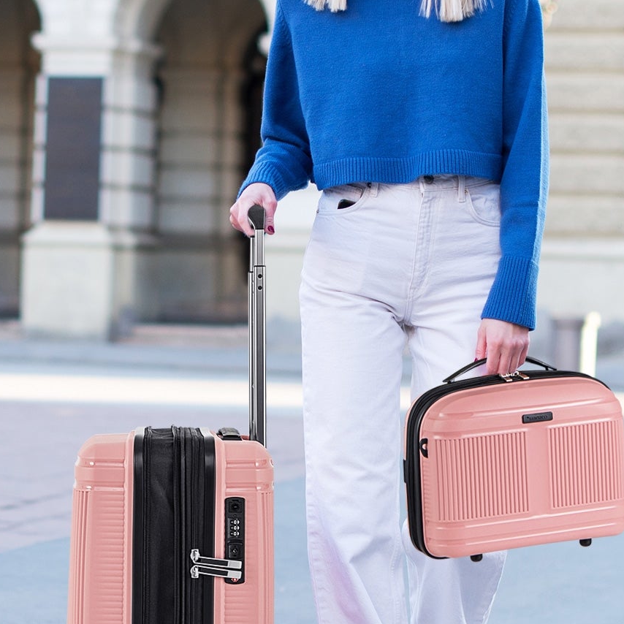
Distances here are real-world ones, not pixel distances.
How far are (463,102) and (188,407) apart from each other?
9012mm

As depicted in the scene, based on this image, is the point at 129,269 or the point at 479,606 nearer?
the point at 479,606

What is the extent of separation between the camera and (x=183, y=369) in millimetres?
16749

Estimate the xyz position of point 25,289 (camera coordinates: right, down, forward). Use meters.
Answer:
(-3.40, -0.26, 20.05)

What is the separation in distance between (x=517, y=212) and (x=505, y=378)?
329 mm

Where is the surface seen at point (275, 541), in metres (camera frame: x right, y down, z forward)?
(-0.15, 0.93, 6.80)

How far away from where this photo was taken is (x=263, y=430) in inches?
132

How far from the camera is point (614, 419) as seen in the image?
3.36m

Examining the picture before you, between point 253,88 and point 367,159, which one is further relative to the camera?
point 253,88

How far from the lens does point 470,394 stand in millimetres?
3245

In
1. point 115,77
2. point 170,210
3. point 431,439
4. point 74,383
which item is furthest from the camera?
point 170,210

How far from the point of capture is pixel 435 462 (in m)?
3.19

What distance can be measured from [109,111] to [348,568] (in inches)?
675

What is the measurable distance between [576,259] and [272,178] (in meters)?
15.2

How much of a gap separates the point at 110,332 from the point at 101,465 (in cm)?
1689

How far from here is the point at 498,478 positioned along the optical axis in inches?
127

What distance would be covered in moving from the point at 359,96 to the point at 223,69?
2038 cm

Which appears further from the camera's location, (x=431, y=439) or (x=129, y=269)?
(x=129, y=269)

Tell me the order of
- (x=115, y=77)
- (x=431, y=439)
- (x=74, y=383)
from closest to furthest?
(x=431, y=439), (x=74, y=383), (x=115, y=77)

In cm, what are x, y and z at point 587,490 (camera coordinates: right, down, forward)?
(55, 36, 332)

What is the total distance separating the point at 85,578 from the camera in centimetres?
309

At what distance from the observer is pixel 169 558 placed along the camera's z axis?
10.1ft

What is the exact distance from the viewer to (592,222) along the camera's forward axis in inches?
725
